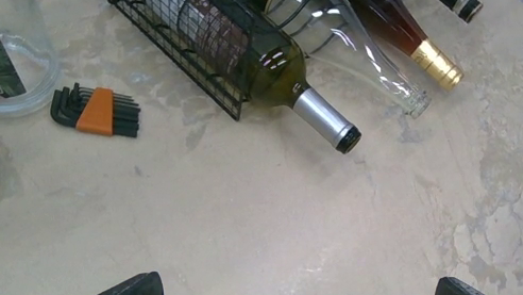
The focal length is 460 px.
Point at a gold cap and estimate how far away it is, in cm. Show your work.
Pixel: (428, 56)
Edge pixels: (417, 47), (458, 83)
Size in the image = √((458 - 417)² + (83 - 47)²) = 55 px
True size ≈ 6.4 cm
Depth = focal length · true size / size in the image = 460 · 6.4 / 55 = 53.5 cm
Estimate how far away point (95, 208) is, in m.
0.409
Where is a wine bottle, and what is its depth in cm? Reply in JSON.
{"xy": [403, 30], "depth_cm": 53.9}
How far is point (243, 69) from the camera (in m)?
0.435
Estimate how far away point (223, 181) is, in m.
0.454
